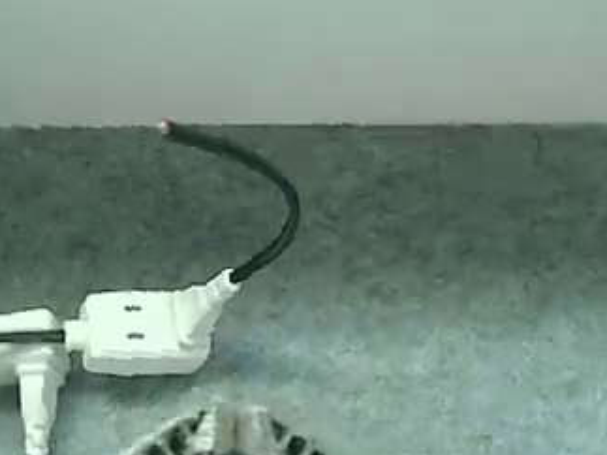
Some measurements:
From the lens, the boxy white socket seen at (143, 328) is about 34.1 centimetres away.
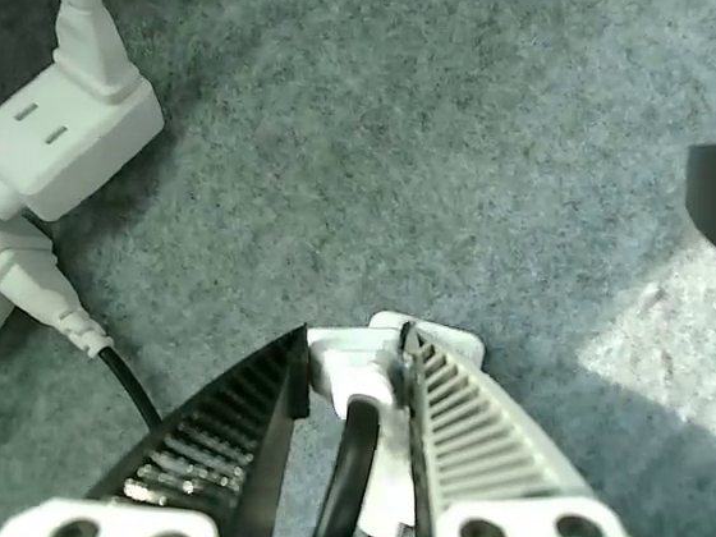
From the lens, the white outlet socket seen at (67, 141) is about 16.0 centimetres away.
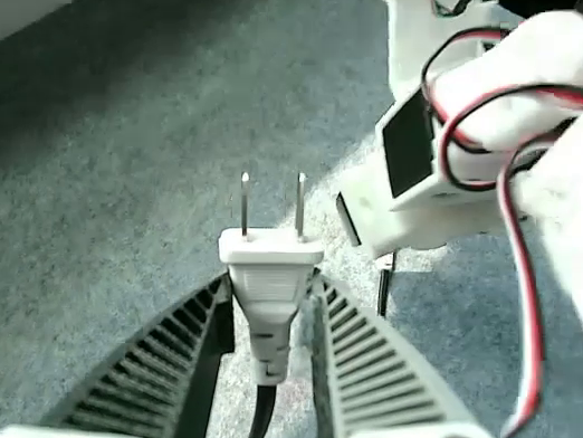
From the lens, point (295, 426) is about 27.8 centimetres away.
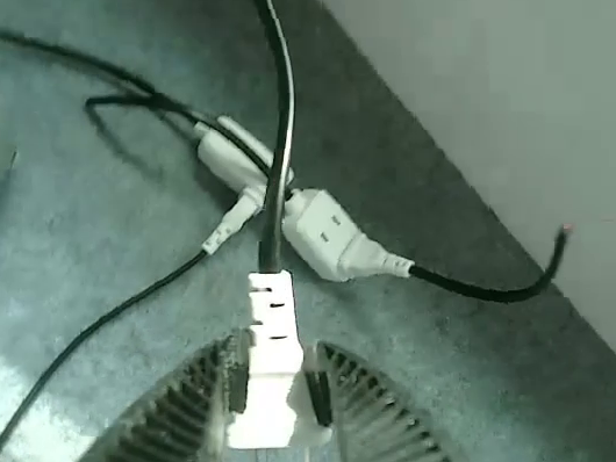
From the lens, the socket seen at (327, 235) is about 28.0 centimetres away.
